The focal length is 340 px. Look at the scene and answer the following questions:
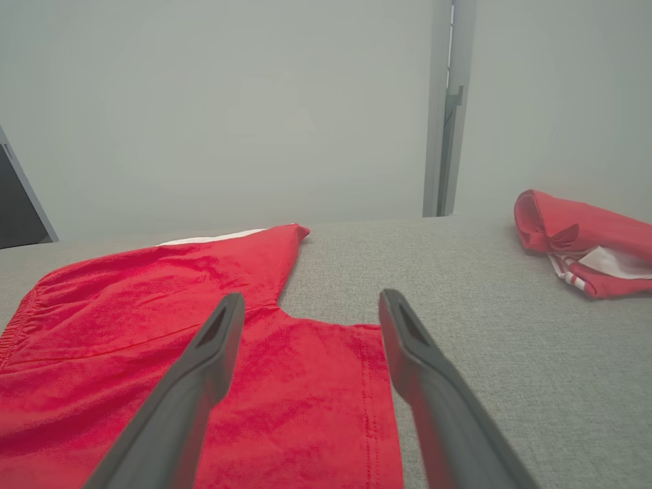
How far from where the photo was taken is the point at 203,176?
754 millimetres

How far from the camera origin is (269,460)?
17.2cm

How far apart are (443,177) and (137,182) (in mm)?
688

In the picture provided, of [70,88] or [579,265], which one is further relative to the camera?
[70,88]

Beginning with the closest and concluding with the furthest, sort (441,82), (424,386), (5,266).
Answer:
(424,386)
(5,266)
(441,82)

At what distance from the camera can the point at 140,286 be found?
0.309 m

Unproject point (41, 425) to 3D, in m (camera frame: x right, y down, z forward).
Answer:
(-0.180, 0.114, 0.189)

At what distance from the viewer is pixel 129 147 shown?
73.3 cm

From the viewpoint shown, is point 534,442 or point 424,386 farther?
point 534,442

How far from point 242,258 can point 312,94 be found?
1.468ft

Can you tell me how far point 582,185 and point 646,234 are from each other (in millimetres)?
488

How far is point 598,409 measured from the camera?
197 millimetres

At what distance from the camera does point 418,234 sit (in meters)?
0.430

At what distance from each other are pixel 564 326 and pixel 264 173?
621 millimetres

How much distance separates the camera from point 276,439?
182 mm

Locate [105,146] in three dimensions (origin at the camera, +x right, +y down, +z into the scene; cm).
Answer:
(-49.1, -21.9, 73.3)

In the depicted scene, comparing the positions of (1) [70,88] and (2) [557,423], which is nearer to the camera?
(2) [557,423]

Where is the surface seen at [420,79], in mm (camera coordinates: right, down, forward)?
(176, -307, 662)

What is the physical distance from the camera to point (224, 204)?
78.0 cm

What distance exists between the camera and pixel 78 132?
72.3 centimetres

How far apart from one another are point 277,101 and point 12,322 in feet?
1.875

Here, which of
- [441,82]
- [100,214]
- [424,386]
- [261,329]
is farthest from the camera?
[100,214]

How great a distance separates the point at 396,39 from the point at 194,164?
1.545 ft
